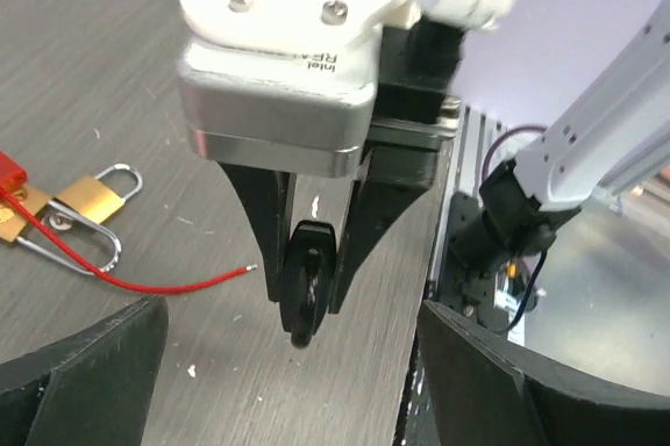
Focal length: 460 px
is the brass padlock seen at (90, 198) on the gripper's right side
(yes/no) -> no
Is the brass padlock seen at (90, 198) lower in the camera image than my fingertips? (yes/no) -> no
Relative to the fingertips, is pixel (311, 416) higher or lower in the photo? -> lower
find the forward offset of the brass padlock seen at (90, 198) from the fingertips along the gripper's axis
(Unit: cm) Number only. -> 22.5
